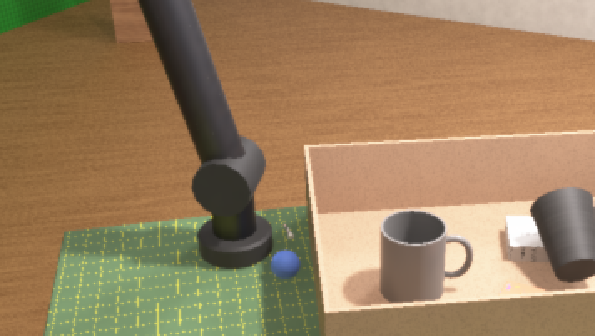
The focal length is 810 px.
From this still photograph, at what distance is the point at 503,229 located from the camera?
119.8 cm

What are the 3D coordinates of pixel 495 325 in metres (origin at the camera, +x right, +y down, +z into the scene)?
(0.221, 0.175, 0.880)

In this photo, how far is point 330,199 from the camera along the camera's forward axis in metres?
1.251

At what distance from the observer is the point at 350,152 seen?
1.214 metres

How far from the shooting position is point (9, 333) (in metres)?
2.128

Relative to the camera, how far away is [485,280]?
108.8cm

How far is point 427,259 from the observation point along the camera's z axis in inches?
39.74

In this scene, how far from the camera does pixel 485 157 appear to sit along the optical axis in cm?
122.9

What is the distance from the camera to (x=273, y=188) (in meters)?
2.738

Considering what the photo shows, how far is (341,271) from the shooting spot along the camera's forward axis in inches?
44.21
